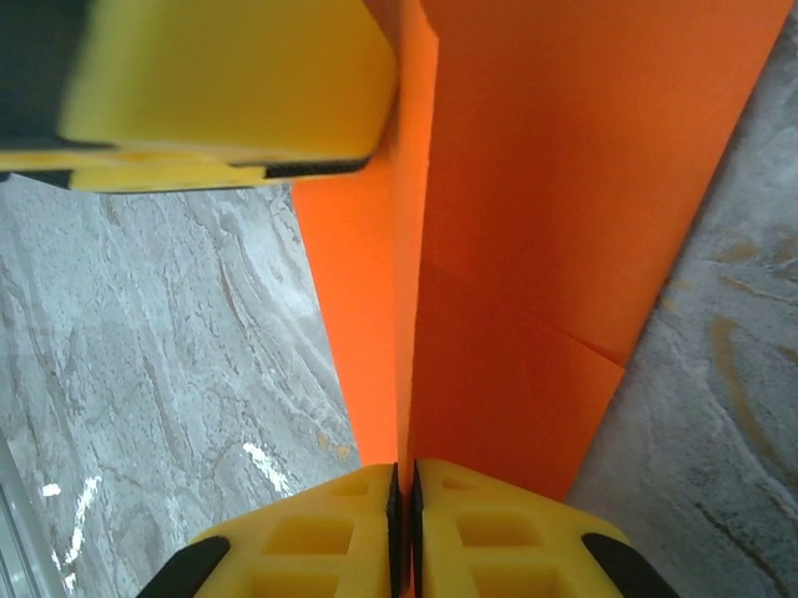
How far in front of the end effector tip, along its axis, is the orange paper seen at [491, 262]? Report lengths in m.

0.021

Up-down offset from the TCP line to the orange paper seen at [491, 262], per the wrist camera? Report lengths in m. Positive means down.

-0.037

distance left right from fingers to the orange paper seen at [491, 262]? Report lengths in m. Positive means right.

0.017

